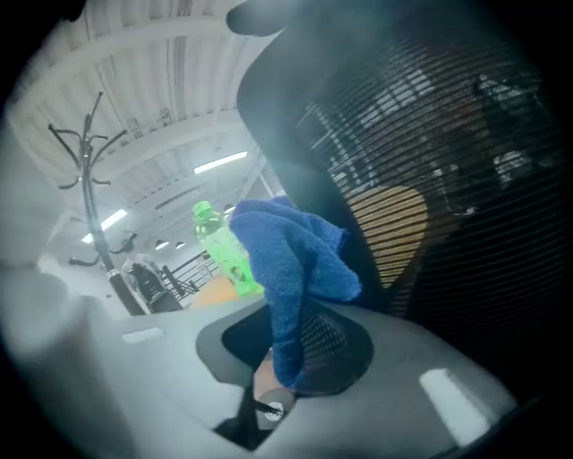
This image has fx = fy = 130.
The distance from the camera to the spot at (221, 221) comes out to 0.25 m.
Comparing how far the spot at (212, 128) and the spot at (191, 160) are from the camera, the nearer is the spot at (212, 128).
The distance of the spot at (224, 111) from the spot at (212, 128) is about 0.45 m.
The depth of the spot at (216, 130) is 1.89 m.
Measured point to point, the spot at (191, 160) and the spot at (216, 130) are 1.43 m apart.
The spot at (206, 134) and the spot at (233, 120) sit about 0.56 m from each other.
